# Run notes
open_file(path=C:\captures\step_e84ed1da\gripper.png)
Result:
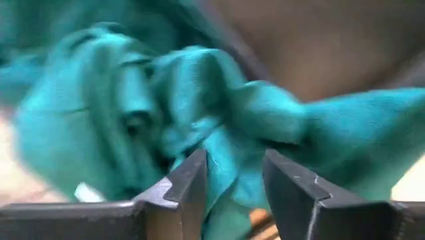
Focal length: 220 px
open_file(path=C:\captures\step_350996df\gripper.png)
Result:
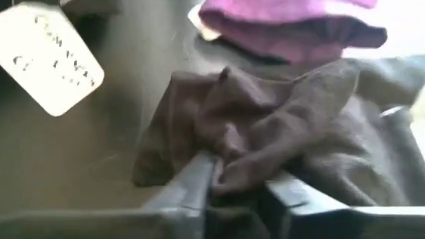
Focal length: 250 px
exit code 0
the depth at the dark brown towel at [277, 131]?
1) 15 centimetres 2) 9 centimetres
2
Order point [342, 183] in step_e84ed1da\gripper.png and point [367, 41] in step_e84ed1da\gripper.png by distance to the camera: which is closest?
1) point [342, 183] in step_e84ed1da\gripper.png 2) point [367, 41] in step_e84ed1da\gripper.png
1
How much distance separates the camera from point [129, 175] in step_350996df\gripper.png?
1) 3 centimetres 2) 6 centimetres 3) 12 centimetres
3
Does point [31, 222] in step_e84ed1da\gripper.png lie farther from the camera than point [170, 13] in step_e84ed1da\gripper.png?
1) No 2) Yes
1
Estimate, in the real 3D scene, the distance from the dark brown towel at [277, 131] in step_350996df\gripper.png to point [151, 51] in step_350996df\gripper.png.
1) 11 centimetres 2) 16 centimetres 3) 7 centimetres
1
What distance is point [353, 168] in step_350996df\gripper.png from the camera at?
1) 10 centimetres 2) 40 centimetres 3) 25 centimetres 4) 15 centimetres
1
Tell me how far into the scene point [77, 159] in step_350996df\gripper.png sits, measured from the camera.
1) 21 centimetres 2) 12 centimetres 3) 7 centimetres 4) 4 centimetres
2
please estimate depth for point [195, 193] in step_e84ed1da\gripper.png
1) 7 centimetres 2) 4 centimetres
1
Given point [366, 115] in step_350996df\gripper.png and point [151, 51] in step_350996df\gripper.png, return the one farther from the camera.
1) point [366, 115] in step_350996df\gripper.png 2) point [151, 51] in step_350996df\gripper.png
2
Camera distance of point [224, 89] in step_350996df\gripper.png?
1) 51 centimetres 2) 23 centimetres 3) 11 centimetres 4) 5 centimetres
3
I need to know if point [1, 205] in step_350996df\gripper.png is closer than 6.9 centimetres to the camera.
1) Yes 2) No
2
